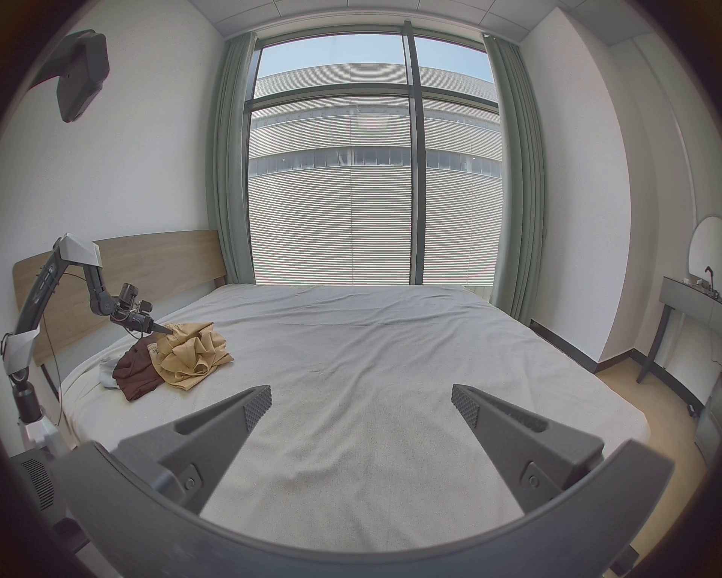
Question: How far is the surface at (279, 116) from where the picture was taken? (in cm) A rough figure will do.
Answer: It's roughly 128 cm from the lens.

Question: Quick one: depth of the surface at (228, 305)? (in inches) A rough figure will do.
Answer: Roughly 40 in.

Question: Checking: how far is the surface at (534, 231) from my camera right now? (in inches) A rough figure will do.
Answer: It's about 48 in away.

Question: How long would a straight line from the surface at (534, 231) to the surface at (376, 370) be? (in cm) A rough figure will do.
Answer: Around 169 cm, point to point.

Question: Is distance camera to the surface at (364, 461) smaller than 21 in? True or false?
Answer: true

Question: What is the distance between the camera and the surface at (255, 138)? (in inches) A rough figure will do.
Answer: 52 in, roughly.

